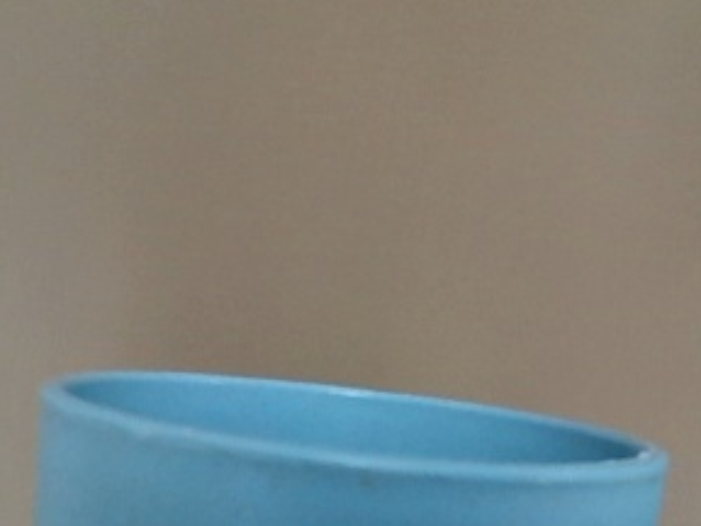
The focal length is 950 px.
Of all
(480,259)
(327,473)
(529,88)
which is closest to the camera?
(327,473)

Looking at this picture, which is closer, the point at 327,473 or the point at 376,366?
the point at 327,473

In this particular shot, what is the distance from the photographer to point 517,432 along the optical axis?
0.144 m

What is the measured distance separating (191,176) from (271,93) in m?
0.076

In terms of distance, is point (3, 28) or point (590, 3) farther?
point (590, 3)

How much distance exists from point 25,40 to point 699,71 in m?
0.475

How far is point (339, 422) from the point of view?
0.151 meters

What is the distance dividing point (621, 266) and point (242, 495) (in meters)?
0.595

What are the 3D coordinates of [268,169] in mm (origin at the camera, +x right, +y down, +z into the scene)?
(-48, -54, 574)

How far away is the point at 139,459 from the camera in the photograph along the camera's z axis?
0.087 metres

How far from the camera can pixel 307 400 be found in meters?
0.151

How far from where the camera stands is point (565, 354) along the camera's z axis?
24.01 inches

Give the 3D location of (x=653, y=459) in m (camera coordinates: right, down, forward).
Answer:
(0.034, 0.022, 0.102)

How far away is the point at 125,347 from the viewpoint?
51.4cm

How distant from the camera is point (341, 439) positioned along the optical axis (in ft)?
0.499

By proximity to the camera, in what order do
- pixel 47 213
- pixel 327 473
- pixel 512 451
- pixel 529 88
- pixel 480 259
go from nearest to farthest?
pixel 327 473
pixel 512 451
pixel 47 213
pixel 480 259
pixel 529 88

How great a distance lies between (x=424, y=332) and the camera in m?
0.579

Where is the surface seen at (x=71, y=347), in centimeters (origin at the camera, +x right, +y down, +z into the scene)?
(-14.7, 4.6, 50.4)

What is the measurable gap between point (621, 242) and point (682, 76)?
150 mm

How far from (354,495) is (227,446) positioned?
1.2 centimetres

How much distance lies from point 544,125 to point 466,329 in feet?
0.529

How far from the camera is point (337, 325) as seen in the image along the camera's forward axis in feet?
1.840
